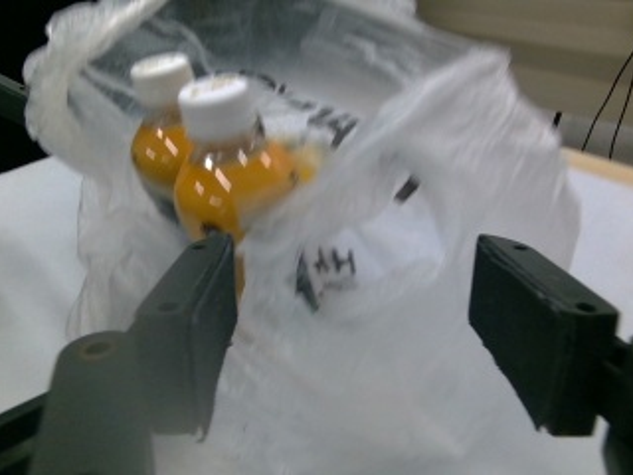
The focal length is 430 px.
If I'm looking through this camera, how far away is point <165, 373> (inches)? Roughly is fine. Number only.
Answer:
3
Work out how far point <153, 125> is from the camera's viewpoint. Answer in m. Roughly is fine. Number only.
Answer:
0.22
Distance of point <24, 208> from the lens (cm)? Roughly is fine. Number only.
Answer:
44
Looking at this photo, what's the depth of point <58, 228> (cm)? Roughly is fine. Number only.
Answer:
41
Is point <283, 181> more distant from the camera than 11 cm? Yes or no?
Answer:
yes
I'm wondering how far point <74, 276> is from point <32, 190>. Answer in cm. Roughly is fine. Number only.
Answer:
18
